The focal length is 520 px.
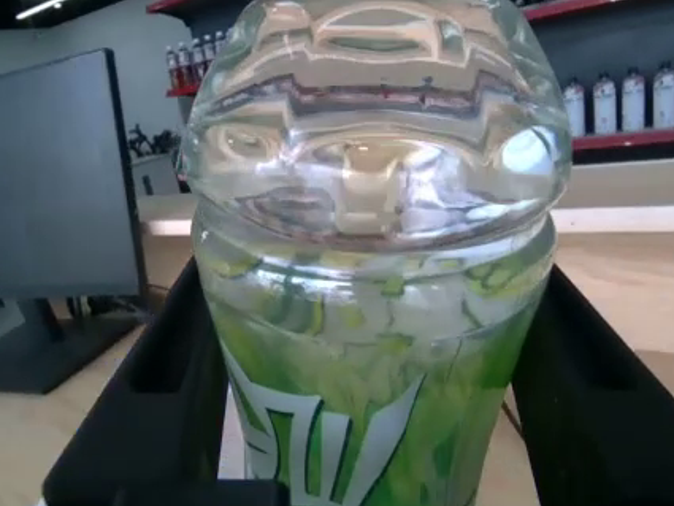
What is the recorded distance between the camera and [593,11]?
174.9 cm

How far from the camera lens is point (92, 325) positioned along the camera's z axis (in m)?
0.789

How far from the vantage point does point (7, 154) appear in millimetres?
653

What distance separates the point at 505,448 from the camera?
41.0cm

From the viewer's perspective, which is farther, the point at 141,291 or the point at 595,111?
the point at 595,111

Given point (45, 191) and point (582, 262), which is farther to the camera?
point (45, 191)

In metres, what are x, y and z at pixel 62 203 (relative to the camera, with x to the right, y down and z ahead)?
(-0.338, -0.061, 0.629)

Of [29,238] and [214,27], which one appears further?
[214,27]

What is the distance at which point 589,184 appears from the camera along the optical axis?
45.4 cm

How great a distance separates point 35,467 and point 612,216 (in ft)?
1.866

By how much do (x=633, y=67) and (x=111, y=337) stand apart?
1.840m

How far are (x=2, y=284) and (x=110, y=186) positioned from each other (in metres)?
0.255

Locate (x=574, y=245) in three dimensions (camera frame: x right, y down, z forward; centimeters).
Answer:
(22.6, -0.7, 49.4)

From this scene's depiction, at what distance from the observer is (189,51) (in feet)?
7.133

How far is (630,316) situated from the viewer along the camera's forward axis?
49.0cm

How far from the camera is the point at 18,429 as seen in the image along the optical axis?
572mm

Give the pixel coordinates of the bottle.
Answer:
(370, 303)

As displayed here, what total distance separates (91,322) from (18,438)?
262 millimetres
